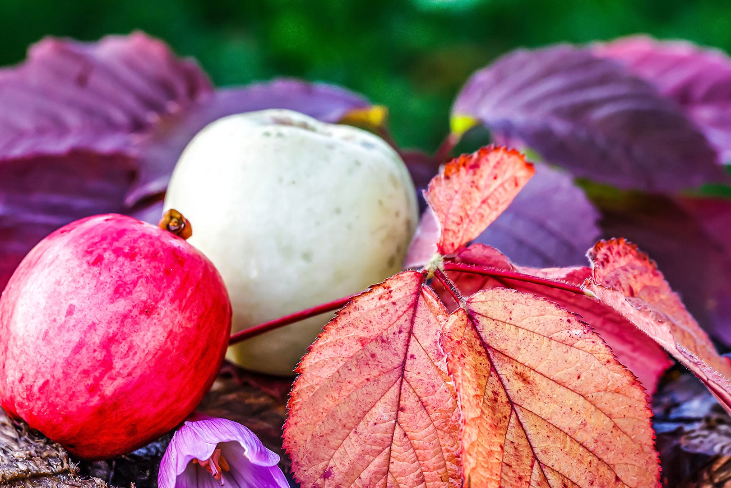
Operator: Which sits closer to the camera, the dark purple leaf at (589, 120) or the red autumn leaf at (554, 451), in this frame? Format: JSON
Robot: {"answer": "red autumn leaf"}
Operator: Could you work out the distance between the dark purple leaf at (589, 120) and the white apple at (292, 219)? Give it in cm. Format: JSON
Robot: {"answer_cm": 10.3}
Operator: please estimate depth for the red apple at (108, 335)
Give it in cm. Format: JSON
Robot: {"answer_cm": 19.7}
